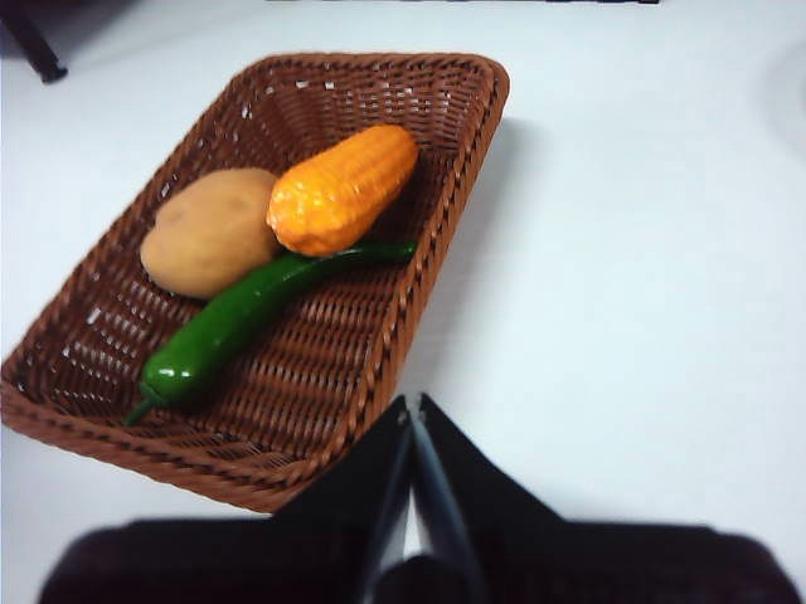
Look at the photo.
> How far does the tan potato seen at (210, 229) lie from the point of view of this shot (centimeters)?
29.8 centimeters.
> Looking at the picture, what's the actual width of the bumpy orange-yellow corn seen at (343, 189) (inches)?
1.9 inches.
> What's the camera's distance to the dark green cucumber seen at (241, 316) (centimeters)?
29.2 centimeters.
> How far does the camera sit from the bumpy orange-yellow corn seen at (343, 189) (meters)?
0.286 meters.
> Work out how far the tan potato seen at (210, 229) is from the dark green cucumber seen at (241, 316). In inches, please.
1.9 inches.
